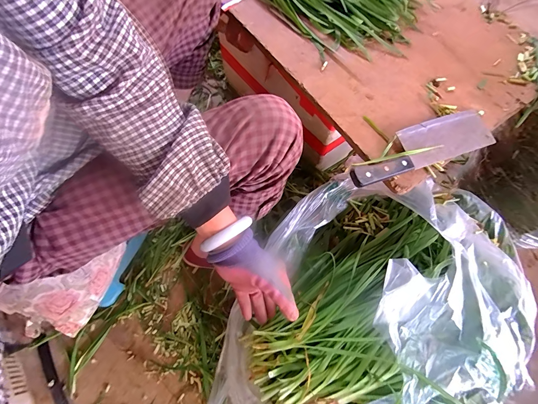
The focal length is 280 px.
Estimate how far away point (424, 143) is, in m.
0.42
